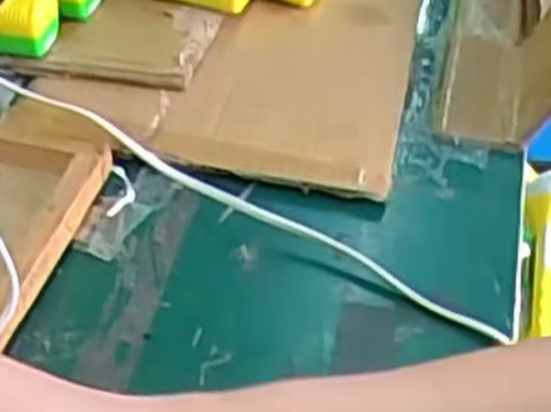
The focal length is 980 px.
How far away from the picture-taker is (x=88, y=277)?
0.464 metres

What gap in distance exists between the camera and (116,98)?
1.843 ft

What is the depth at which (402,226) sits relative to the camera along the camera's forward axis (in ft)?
1.697

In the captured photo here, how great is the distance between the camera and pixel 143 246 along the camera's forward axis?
487 mm

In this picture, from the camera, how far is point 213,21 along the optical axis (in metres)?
0.634

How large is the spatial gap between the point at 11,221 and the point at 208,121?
0.130 m

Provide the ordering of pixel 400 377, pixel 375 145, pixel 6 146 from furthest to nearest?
pixel 375 145 > pixel 6 146 > pixel 400 377

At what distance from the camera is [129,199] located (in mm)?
512

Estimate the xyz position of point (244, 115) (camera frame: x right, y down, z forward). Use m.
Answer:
(-0.018, -0.051, 0.563)

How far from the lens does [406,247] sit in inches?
19.71

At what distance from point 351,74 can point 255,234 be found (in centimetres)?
16.5

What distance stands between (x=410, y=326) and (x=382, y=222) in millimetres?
76

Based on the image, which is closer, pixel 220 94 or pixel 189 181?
pixel 189 181

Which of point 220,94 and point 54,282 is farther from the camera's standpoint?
point 220,94

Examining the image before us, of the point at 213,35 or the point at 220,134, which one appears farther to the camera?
the point at 213,35

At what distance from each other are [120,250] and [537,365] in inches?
9.15

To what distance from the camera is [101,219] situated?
1.634 ft

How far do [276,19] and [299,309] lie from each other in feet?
0.847

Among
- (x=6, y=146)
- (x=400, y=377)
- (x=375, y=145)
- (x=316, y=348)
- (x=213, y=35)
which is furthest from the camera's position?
(x=213, y=35)

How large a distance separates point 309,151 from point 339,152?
0.016 meters

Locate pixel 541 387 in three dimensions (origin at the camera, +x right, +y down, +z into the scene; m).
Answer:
(0.080, 0.055, 0.302)

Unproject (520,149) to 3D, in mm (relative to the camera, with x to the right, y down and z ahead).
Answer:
(137, -31, 575)

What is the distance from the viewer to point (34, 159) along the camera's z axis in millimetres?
513
